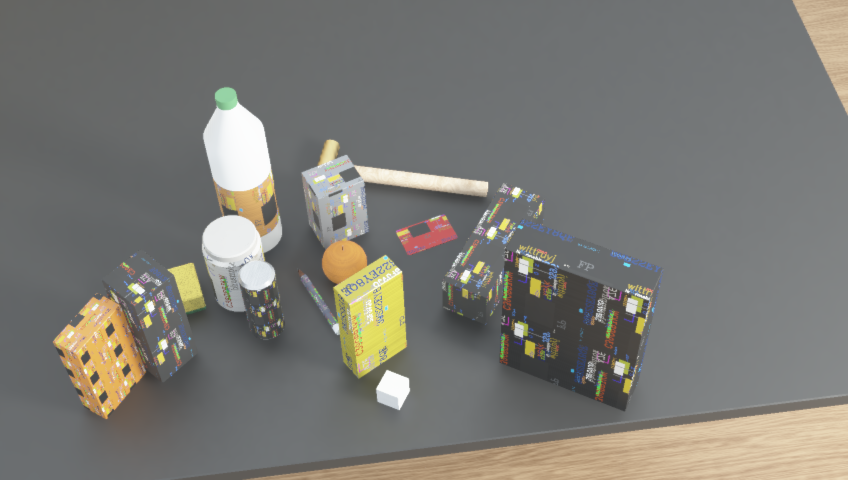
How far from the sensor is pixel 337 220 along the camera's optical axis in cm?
185.9

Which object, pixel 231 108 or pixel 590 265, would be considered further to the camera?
pixel 231 108

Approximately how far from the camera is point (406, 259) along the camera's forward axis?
6.176 ft

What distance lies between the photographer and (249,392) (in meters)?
1.739

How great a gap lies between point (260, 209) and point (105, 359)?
331mm

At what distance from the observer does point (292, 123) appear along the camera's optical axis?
2.071m

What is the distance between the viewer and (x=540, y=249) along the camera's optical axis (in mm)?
1543

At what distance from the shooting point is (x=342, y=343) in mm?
1722

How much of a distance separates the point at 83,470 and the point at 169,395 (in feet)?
0.520

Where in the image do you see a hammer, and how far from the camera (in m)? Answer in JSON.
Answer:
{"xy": [409, 177], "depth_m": 1.956}

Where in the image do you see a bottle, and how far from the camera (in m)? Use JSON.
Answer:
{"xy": [242, 167], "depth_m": 1.735}

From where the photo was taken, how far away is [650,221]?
6.296 ft

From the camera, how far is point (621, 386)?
1.660 m

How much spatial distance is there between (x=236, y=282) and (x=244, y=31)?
2.112ft

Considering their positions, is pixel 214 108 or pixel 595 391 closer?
pixel 595 391

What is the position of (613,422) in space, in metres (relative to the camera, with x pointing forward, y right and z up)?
(1.695, 0.268, -0.259)

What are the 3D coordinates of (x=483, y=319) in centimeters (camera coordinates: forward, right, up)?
(179.4, 8.9, -11.9)

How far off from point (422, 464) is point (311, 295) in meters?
0.901
